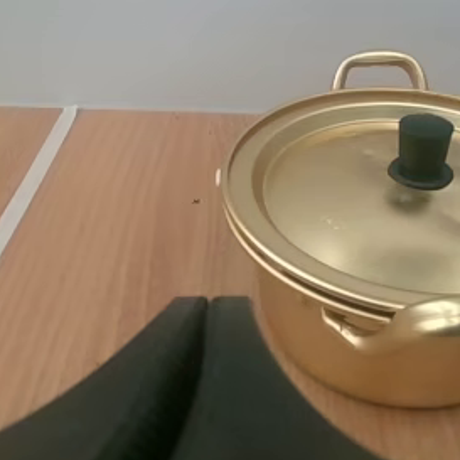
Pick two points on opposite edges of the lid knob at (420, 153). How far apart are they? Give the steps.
Physical span ≈ 3.2 cm
Edge pixels: (419, 189), (422, 113)
Span in the image = √((422 - 419)² + (189 - 113)²) = 76 px
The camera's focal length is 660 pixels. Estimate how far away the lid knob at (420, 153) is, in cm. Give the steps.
Distance = focal length · physical span / span in the image = 660 · 3.2 / 76 = 27.8 cm
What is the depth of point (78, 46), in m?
0.47
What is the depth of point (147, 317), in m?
0.32
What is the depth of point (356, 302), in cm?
22.7
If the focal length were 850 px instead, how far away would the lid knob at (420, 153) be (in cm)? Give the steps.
Distance = focal length · physical span / span in the image = 850 · 3.2 / 76 = 35.8 cm
